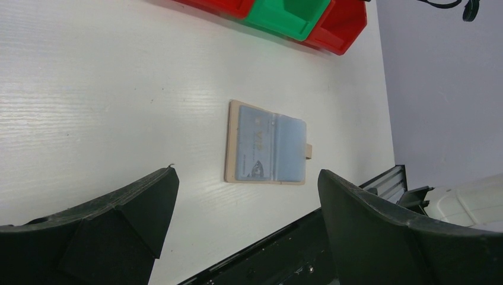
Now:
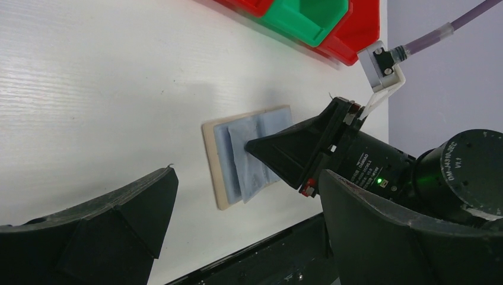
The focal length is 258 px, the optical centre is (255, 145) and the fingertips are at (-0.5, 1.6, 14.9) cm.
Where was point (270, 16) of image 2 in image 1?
[253, 16]
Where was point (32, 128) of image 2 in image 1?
[29, 148]
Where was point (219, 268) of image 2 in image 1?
[227, 267]
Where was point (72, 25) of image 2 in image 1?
[58, 47]
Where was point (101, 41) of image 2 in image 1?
[87, 58]
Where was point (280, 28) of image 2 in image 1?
[266, 27]
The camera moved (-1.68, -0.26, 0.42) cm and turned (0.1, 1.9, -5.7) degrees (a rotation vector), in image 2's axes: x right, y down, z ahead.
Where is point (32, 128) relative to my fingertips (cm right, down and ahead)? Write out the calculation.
In image 1: (29, 148)
Lens distortion: small
Corrected for the turn = (29, 148) rotated by (-0.1, -1.9, 5.7) degrees = (14, 125)
Parallax in x = 14 - 32 = -18 px
Pixels from centre = 14 - 255 = -241 px
Depth = (focal length * move right - pixels from centre * move ahead) / parallax = (258 * (-1.68) - (-241) * 0.42) / (-18) = (-433.44 - (-101.22)) / (-18) = -332.22 / (-18) = 18.5 cm
Right of the camera ≈ -16.2 cm
Down from the camera ≈ -1.2 cm
Offset = (right, down, depth) - fingertips = (-16.2, -1.2, 18.5) - (-0.5, 1.6, 14.9) = (-15.7, -2.8, 3.6) cm
Is that point where the fingertips would close? no
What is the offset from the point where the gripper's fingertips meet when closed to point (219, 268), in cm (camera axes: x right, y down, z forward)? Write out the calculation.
In image 1: (227, 267)
Lens distortion: small
Corrected for the turn = (227, 267) rotated by (-0.1, -1.9, 5.7) degrees = (206, 264)
Parallax in x = 206 - 219 = -13 px
Pixels from centre = 206 - 255 = -49 px
Depth = (focal length * move right - pixels from centre * move ahead) / parallax = (258 * (-1.68) - (-49) * 0.42) / (-13) = (-433.44 - (-20.58)) / (-13) = -412.86 / (-13) = 31.8 cm
Right of the camera = (x - centre x) * depth / focal length = (219 - 255) * 31.8 / 258 = -4.4 cm
Down from the camera = (y - centre y) * depth / focal length = (268 - 145) * 31.8 / 258 = 15.2 cm
Offset = (right, down, depth) - fingertips = (-4.4, 15.2, 31.8) - (-0.5, 1.6, 14.9) = (-3.9, 13.6, 16.9) cm
Is that point where the fingertips would close? no
